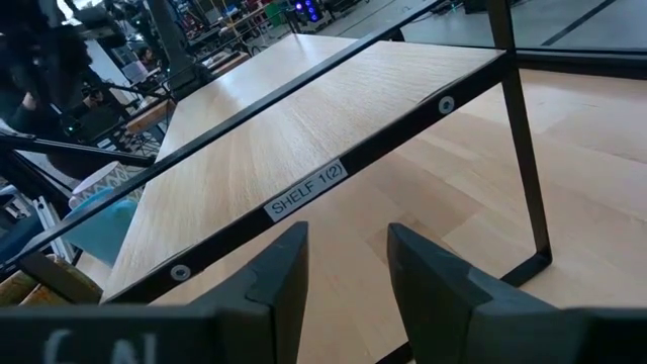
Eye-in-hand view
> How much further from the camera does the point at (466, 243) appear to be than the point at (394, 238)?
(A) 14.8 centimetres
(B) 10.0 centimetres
A
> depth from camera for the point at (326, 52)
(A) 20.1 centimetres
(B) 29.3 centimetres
B
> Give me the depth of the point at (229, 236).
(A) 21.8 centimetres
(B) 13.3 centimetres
B
